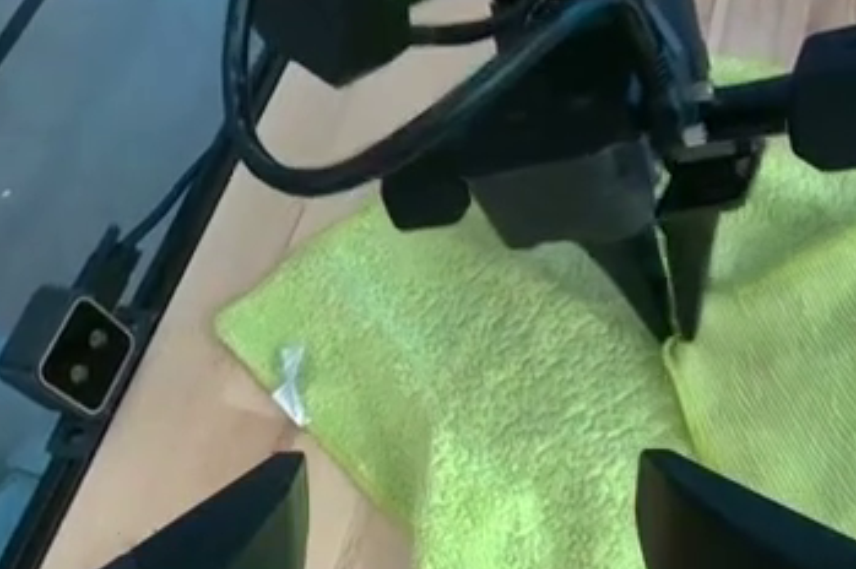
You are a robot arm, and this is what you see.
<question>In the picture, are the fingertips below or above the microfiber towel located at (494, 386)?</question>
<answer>In the picture, the fingertips are below the microfiber towel located at (494, 386).</answer>
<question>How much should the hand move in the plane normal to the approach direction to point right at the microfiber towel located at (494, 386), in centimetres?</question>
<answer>The alignment correction needed for the microfiber towel located at (494, 386) in the gripper's own frame is 2.9 cm right and 7.8 cm down.</answer>
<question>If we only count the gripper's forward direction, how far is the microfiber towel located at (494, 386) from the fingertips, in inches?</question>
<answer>The remaining forward travel before the fingers are even with the microfiber towel located at (494, 386) is 8.5 in.</answer>
